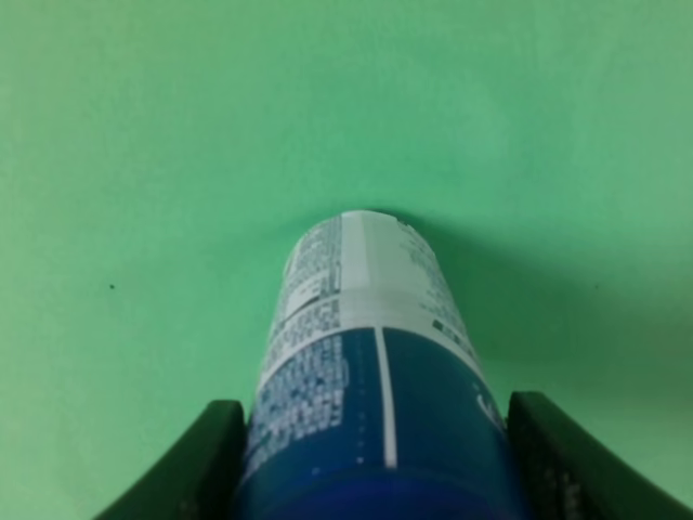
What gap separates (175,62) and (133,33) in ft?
0.051

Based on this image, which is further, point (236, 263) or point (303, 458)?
point (236, 263)

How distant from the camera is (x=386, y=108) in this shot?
21.6 cm

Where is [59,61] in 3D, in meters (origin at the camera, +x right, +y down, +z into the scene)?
(-0.094, -0.064, 0.215)

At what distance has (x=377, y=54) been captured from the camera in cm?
21.2

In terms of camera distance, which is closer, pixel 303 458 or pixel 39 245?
pixel 303 458

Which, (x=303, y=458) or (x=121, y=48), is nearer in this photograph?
(x=303, y=458)

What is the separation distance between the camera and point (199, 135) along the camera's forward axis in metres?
0.220

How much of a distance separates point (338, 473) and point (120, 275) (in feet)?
0.563

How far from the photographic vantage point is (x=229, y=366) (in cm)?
24.1

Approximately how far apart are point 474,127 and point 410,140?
2.1 centimetres

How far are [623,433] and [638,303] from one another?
5.0cm

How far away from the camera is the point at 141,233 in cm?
22.9

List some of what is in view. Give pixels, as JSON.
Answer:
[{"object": "bottle", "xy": [368, 358]}]

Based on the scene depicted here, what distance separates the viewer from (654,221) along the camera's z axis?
0.735 feet

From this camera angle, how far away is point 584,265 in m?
0.228

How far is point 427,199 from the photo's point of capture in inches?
8.79

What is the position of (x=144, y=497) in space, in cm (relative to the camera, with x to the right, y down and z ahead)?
(-2.6, 3.0, 8.3)
